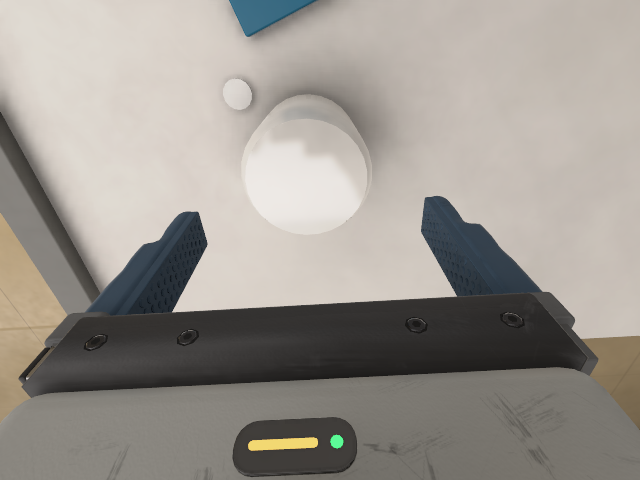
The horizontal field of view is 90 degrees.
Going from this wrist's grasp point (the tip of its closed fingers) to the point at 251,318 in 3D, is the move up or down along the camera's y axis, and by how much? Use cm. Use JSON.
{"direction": "down", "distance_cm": 2.8}

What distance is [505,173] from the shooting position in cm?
33.7

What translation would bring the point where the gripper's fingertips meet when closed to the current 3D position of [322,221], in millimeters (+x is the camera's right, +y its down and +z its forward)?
(6, -5, 92)

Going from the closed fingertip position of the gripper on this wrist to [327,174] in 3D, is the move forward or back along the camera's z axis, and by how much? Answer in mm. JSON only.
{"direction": "forward", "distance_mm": 71}

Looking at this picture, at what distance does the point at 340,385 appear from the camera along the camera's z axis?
59 millimetres

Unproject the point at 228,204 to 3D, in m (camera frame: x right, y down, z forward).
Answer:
(-0.100, -0.039, 0.350)

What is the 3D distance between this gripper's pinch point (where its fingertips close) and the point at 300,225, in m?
0.094

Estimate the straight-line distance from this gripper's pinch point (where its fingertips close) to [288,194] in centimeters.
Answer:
8.5

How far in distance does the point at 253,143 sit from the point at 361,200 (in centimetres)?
8.9

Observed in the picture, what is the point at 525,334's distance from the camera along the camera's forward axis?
0.066 metres

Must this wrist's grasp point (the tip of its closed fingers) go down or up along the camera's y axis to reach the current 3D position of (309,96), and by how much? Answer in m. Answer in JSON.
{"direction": "up", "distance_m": 0.114}

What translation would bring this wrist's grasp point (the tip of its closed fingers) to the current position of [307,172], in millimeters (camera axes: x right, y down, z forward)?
(-5, -40, 70)

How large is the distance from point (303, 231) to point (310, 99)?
0.352ft

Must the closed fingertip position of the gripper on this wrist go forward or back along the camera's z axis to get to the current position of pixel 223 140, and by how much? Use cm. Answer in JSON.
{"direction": "forward", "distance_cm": 15.1}

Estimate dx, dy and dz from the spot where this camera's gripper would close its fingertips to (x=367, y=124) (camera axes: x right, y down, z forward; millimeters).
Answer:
(49, -101, 145)

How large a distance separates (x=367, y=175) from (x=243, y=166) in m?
0.091

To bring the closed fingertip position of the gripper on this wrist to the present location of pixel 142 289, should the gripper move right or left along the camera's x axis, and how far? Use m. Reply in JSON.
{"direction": "left", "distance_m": 0.056}

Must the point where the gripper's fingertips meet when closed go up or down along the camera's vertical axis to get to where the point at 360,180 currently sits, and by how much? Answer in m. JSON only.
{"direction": "up", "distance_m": 0.035}

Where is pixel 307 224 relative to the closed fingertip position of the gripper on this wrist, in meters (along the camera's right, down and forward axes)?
(-0.006, -0.003, 0.093)

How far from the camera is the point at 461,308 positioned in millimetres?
74
